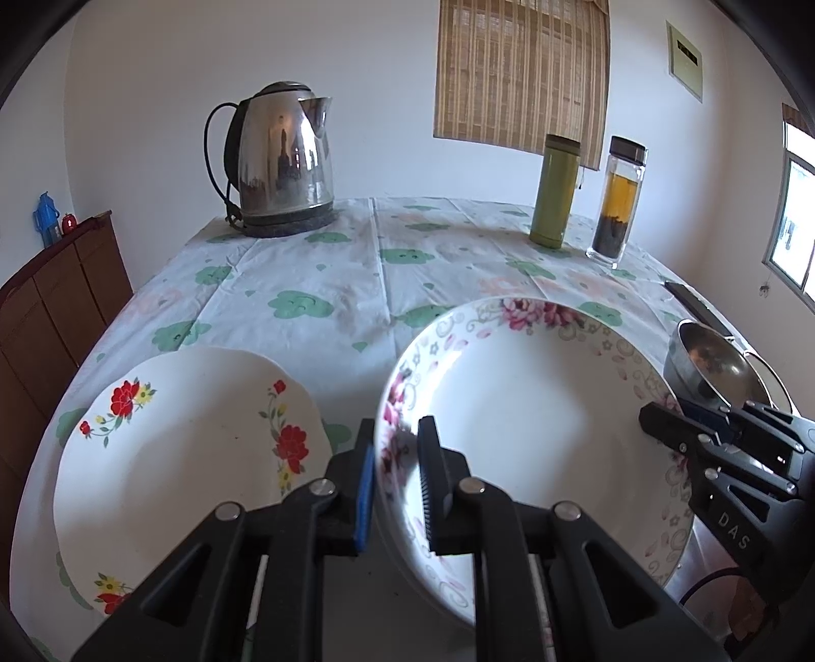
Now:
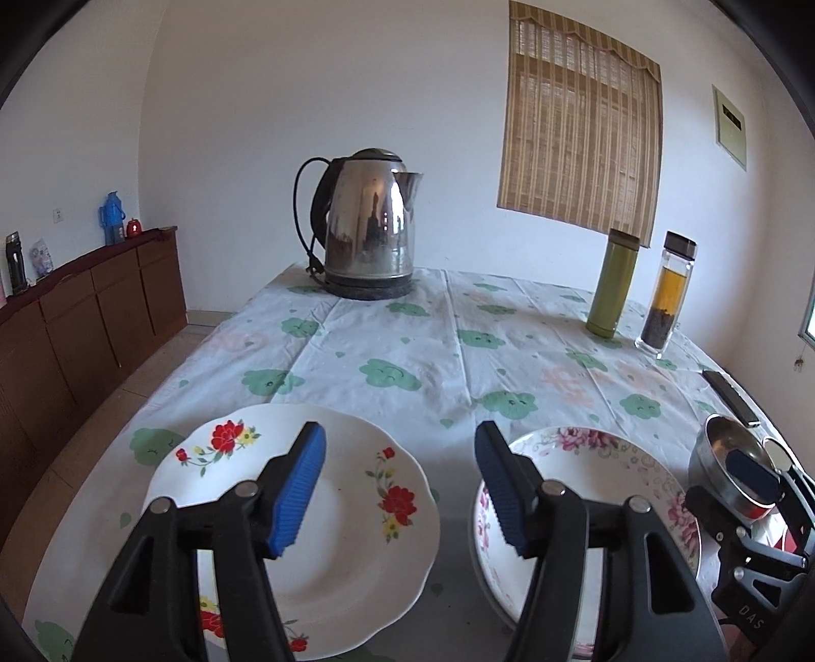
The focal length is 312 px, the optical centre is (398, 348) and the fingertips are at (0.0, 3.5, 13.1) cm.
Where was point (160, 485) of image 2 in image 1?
[69, 464]
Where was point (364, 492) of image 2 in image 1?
[259, 437]
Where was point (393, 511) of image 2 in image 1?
[286, 456]
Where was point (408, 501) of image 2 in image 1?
[300, 443]
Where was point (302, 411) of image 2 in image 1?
[193, 356]
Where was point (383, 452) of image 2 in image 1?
[274, 387]
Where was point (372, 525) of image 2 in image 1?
[268, 476]
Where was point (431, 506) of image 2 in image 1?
[324, 446]
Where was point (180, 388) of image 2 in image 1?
[97, 363]
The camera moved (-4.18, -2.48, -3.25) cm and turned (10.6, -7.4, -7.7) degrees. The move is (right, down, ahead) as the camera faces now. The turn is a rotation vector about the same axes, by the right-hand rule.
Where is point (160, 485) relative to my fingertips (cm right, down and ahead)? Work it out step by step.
Same point in image 1: (69, 464)
Lens distortion: too large to triangulate
Depth ~ 13.8 cm
Right of the camera ~ -14.8 cm
Down from the camera ~ 8.6 cm
From the fingertips = (right, down, depth) - fingertips = (-14.8, 8.6, 13.8) - (0.0, 3.5, 13.1) = (-14.8, 5.1, 0.7) cm
Would the fingertips close on that exact spot? no
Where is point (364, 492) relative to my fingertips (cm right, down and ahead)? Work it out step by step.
Same point in image 1: (259, 437)
Lens distortion: too large to triangulate
Depth ~ 18.3 cm
Right of the camera ~ -2.1 cm
Down from the camera ~ 9.2 cm
From the fingertips = (right, down, depth) - fingertips = (-2.1, 9.2, 18.3) - (0.0, 3.5, 13.1) = (-2.1, 5.7, 5.2) cm
Would the fingertips close on that exact spot? no
